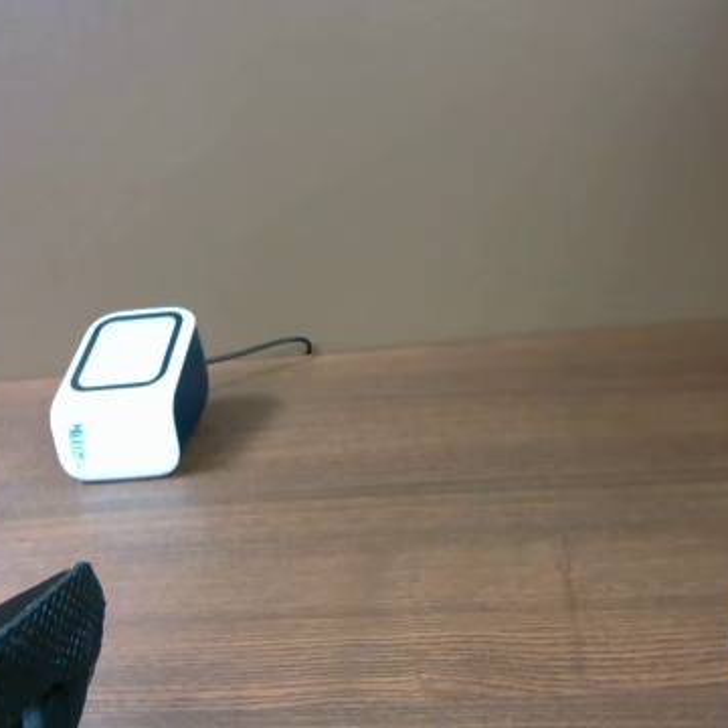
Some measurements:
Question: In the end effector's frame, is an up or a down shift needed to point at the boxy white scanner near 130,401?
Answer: down

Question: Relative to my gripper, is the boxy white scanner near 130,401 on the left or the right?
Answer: left

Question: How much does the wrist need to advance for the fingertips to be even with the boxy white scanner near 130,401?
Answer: 33.0 centimetres

